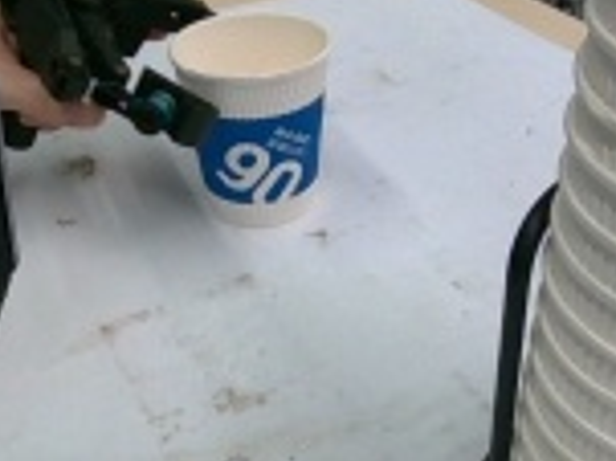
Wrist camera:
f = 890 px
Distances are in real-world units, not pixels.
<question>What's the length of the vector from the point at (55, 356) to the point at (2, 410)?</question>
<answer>3.4 cm</answer>
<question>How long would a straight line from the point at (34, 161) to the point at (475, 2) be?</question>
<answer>37.5 cm</answer>
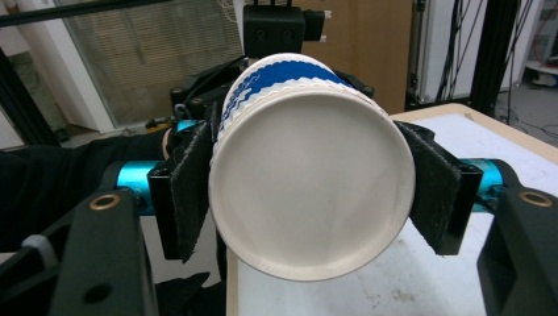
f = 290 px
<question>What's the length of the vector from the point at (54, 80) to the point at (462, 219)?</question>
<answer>320.3 cm</answer>
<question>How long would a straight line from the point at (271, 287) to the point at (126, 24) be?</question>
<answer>269.6 cm</answer>
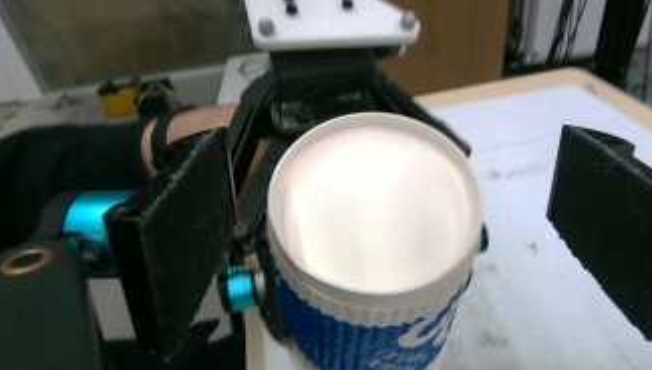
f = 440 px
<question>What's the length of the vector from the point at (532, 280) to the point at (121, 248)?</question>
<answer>37.5 cm</answer>
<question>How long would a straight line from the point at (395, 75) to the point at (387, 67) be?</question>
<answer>5.8 cm</answer>
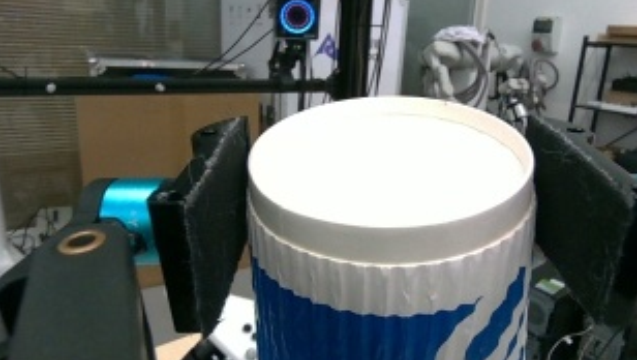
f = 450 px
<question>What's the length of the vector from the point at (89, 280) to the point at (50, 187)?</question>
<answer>265.9 cm</answer>
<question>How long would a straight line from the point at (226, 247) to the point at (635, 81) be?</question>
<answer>340.1 cm</answer>
